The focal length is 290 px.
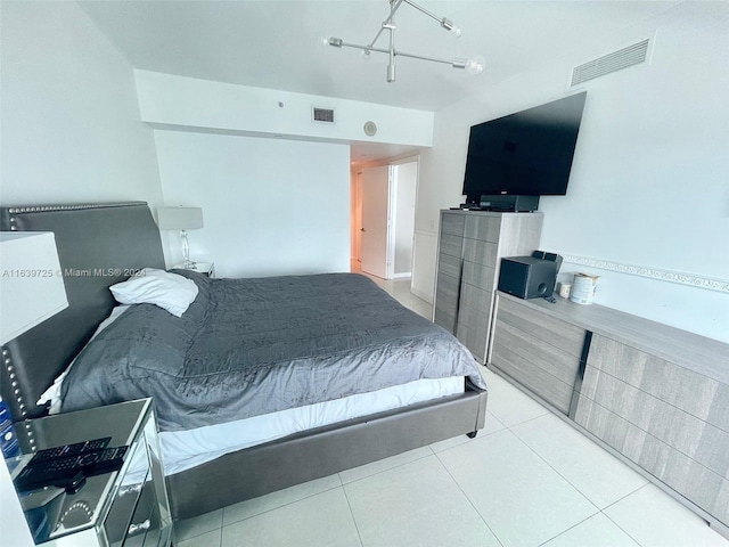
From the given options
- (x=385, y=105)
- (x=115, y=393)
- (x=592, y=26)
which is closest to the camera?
(x=115, y=393)

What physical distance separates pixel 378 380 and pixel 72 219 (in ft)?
5.38

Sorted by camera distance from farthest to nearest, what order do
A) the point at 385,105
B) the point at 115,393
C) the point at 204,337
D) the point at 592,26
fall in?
1. the point at 385,105
2. the point at 592,26
3. the point at 204,337
4. the point at 115,393

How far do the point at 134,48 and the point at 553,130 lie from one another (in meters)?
3.37

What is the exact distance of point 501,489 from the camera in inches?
60.8

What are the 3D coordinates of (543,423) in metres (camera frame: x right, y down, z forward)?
(1.24, 1.03, 2.01)

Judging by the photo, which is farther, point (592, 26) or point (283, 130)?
point (283, 130)

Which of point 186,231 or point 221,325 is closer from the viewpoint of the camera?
point 221,325

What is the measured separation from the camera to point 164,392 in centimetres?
121

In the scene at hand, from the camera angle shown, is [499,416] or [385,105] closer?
[499,416]

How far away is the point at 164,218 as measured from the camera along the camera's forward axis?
2.72 m

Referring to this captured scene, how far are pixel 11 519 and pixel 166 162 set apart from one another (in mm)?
3366

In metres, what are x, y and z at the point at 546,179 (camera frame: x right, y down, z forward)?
(1.46, -0.76, 2.35)

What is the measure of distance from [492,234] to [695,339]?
134 centimetres

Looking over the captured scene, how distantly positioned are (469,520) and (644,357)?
126 centimetres

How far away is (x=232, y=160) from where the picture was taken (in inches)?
132

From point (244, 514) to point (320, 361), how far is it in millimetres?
811

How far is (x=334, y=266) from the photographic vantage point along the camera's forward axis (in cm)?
408

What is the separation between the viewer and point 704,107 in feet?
5.36

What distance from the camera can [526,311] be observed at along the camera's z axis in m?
2.26

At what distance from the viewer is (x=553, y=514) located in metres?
1.42

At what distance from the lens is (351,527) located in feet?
4.43

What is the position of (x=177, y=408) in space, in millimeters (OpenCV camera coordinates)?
(-783, 564, 1219)
